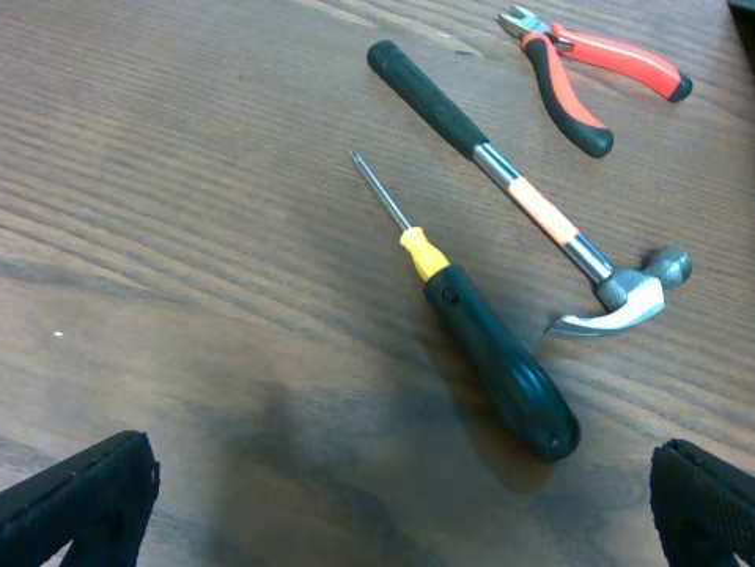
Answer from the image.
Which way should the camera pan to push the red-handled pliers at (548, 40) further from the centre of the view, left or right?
Left
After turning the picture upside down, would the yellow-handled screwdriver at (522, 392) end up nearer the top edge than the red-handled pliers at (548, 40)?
Yes
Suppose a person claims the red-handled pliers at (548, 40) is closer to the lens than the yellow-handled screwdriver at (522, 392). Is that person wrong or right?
Wrong
